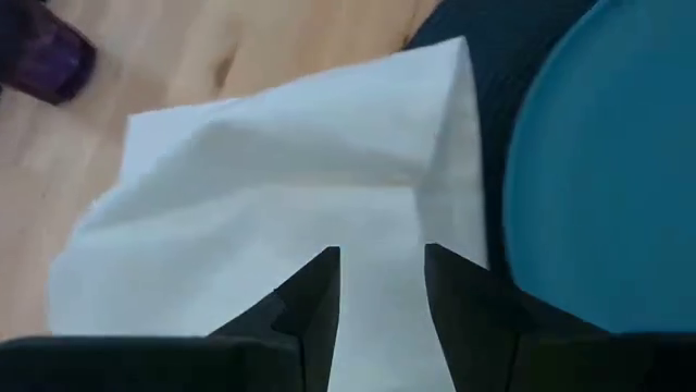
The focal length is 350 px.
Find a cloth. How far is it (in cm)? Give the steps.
Location: (332, 161)
Endpoints: (83, 218), (482, 214)
Span in pixels = sqrt((482 - 83)^2 + (218 - 214)^2) = 399 px
Actual span ≈ 20.9 cm
Distance = focal length * actual span / span in pixels = 350 * 20.9 / 399 = 18.3 cm
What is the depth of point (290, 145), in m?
0.167
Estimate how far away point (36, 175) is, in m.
0.261
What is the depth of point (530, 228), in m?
0.150
